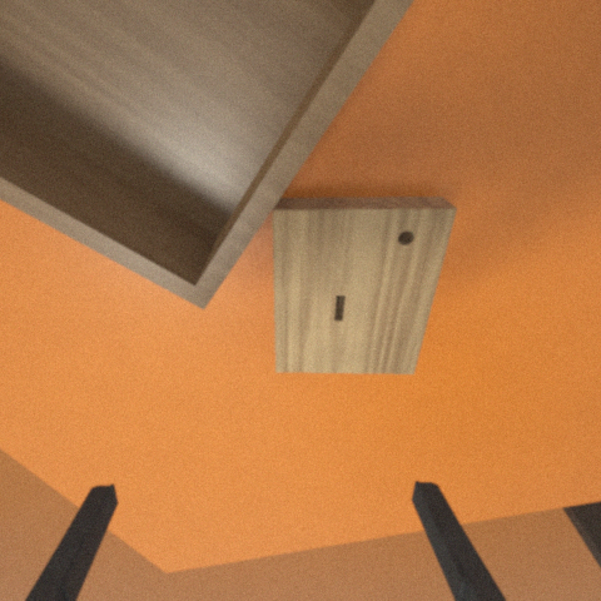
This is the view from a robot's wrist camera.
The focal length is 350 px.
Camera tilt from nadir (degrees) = 32
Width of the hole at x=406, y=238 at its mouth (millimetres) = 7
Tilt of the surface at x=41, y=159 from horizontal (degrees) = 90
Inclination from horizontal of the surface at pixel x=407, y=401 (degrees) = 0
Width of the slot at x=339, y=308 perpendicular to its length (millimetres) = 5
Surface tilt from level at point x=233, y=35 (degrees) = 0
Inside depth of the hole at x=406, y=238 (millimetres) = 12
